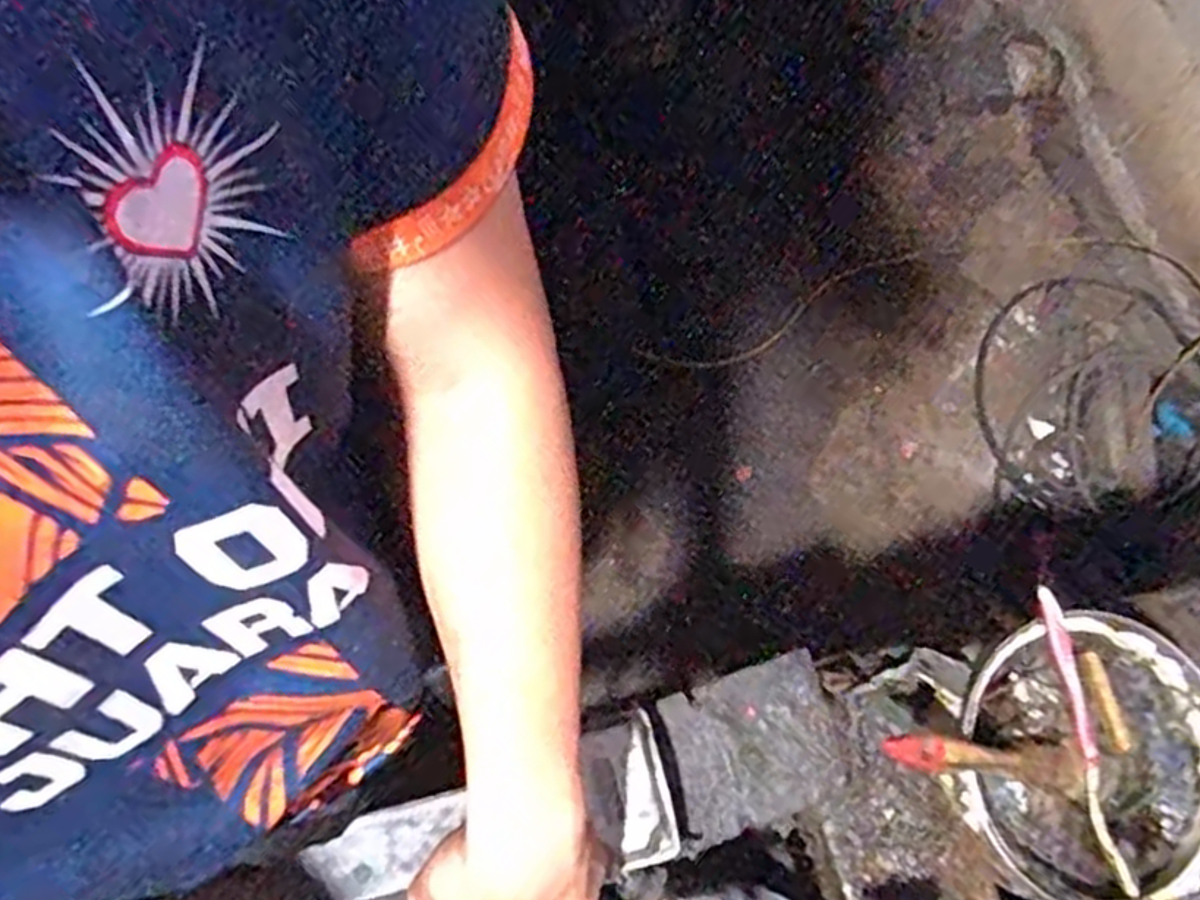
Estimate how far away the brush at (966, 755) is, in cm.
55.1
